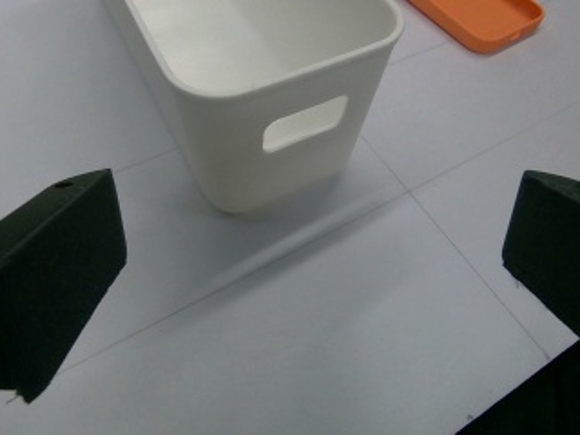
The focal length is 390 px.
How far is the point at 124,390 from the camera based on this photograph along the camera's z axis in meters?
0.17

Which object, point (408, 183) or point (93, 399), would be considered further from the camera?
point (408, 183)

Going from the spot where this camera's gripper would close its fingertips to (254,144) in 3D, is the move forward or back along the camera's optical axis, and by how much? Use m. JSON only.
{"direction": "forward", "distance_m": 0.052}

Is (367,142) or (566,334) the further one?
(367,142)

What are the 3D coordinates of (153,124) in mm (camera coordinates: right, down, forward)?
(-85, -58, 244)

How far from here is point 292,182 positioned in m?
0.21

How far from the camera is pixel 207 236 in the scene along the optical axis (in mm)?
207

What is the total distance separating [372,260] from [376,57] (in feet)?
0.33

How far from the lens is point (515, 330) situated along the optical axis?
19.0 centimetres

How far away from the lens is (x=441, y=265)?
0.21m

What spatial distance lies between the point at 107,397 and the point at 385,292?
13.5 cm

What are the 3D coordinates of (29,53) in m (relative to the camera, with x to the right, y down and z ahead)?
(-0.180, -0.114, 0.270)

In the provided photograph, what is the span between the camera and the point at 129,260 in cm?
19.8

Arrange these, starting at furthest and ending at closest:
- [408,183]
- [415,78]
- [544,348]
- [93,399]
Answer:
1. [415,78]
2. [408,183]
3. [544,348]
4. [93,399]

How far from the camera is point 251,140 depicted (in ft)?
0.51

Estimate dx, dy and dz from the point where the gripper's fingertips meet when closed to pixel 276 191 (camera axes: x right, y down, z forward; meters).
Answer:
(-0.011, -0.009, 0.099)

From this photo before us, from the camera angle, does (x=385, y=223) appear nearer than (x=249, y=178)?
No

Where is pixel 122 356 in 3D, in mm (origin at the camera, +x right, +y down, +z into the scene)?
(-75, 62, 176)

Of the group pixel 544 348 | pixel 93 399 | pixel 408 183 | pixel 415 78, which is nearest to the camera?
pixel 93 399

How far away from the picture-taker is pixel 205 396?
169mm

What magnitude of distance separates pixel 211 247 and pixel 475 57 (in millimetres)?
238

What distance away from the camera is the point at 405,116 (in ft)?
0.84

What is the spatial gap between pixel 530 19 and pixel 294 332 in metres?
0.31

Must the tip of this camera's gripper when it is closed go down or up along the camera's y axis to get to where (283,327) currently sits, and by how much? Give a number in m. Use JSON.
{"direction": "down", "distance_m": 0.056}

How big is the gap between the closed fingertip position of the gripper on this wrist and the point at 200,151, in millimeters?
74

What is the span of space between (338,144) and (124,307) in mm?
130

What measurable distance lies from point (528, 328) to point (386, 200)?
9.5 cm
